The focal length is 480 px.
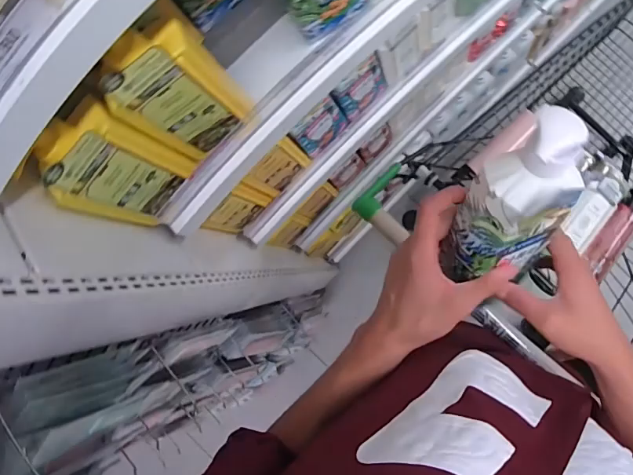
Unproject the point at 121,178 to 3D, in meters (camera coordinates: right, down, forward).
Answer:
(-0.190, -0.049, 0.432)

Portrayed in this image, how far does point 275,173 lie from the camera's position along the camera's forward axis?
29.04 inches

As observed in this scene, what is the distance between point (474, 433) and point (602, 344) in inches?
6.27

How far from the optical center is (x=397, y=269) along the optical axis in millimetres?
399

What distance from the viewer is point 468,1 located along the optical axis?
73.1cm

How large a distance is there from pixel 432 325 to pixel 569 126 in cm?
19.4

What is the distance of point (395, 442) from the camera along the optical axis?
28.9 cm

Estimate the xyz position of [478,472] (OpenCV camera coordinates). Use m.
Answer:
(0.089, 0.148, 0.260)

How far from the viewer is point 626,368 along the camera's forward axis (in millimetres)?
348

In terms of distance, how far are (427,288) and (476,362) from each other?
0.076 metres

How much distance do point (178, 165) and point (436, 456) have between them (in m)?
0.376

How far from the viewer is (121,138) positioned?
1.296 ft

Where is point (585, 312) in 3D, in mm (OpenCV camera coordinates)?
(225, 70, 362)

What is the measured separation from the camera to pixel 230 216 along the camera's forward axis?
75.5cm

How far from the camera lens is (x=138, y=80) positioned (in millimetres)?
363

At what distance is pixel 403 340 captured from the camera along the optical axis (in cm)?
39.4
